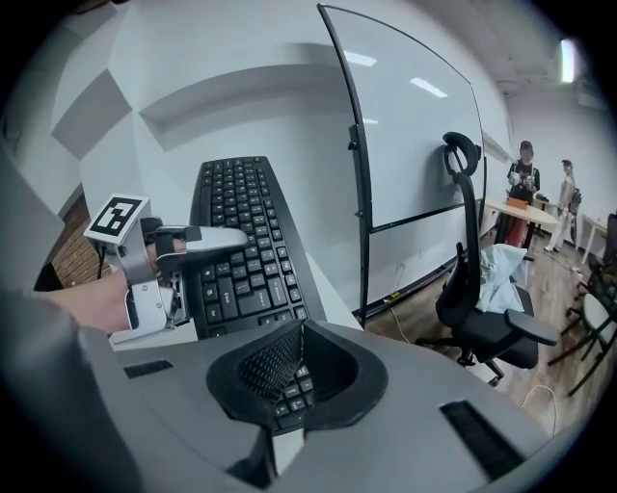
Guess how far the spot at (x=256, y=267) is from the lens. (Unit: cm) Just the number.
16.8

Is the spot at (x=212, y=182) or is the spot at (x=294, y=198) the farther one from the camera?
spot at (x=294, y=198)

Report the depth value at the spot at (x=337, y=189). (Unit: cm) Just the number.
67.6

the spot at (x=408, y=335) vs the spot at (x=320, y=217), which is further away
spot at (x=408, y=335)

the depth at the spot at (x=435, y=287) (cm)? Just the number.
105.6

